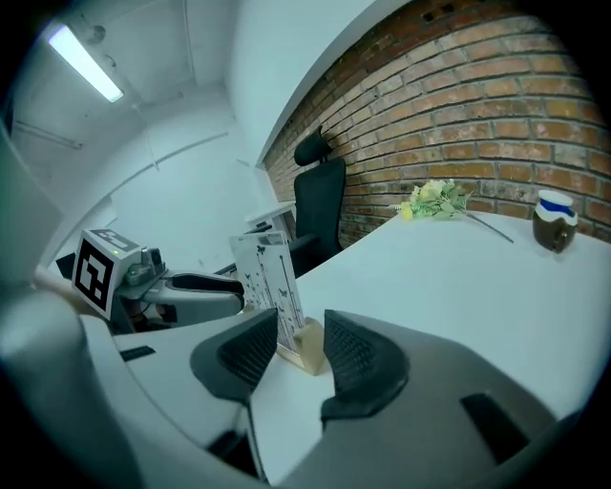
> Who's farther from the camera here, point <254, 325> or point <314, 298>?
Point <314, 298> lies farther out.
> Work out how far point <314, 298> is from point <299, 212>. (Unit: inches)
approx 34.0 inches
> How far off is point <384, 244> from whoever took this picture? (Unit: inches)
11.2 inches, roughly.
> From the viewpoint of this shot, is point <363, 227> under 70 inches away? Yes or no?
Yes.
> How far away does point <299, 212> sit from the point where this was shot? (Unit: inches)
It's about 40.5 inches away.
